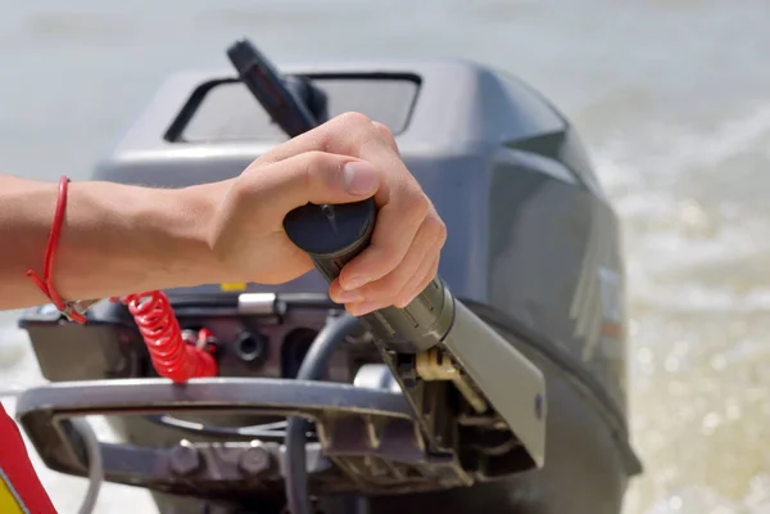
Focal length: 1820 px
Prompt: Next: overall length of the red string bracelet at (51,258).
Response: 71 mm.

